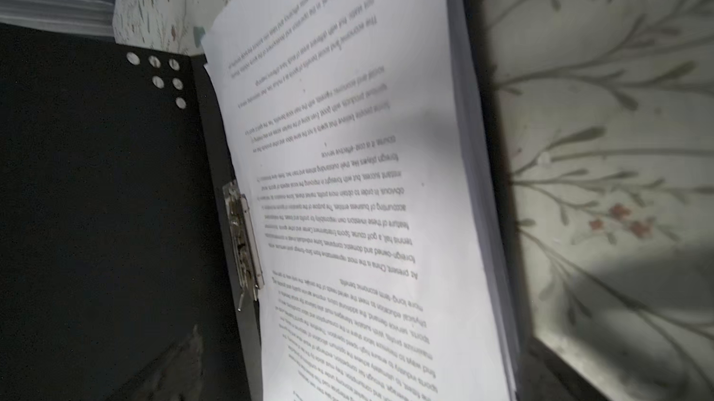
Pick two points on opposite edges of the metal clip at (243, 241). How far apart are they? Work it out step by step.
Actual size ≈ 8.3 cm
Endpoints: (236, 181), (249, 292)
Size in pixels = √((249 - 236)² + (292 - 181)²) = 112 px
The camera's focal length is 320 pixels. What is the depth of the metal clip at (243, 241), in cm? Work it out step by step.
Depth = focal length · actual size / size in pixels = 320 · 8.3 / 112 = 23.7 cm
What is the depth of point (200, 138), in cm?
26.2
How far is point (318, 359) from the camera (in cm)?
20.0
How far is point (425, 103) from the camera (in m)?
0.116
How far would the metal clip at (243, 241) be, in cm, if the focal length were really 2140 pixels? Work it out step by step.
Depth = focal length · actual size / size in pixels = 2140 · 8.3 / 112 = 158.6 cm
